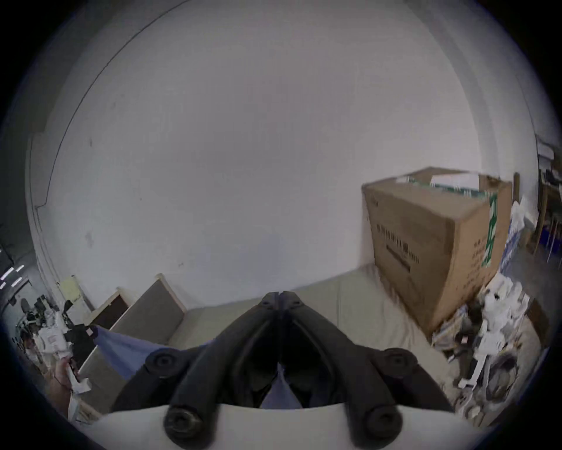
Question: Guess how far the surface at (x=187, y=191) is from the lens. Give it in cm. No need to be exact.
Answer: 85

Question: From where the camera stands, is the surface at (x=163, y=208) or the surface at (x=180, y=279) closer?
Answer: surface at (x=163, y=208)

Question: Straight-line distance, the surface at (x=180, y=279) to the surface at (x=335, y=170) (cm)? No need to be exact.
Answer: 126

Question: How far off is the surface at (x=193, y=244) from whoever took this picture (cm)? No need to be exact.
Answer: 96

Question: Estimate the real-world distance between the surface at (x=193, y=244) and the surface at (x=163, y=208). Give it in cm. No need to be exact.
Answer: 30

Question: Compare the surface at (x=338, y=99) with the surface at (x=260, y=298): which one is closer to the camera?
Answer: surface at (x=338, y=99)

Question: Camera distance of the surface at (x=335, y=170) (cm)? No need to be exact.
Answer: 79

Question: What distance is there between the surface at (x=187, y=191) and the surface at (x=338, y=99) (cm)? No need to be exact.
Answer: 97

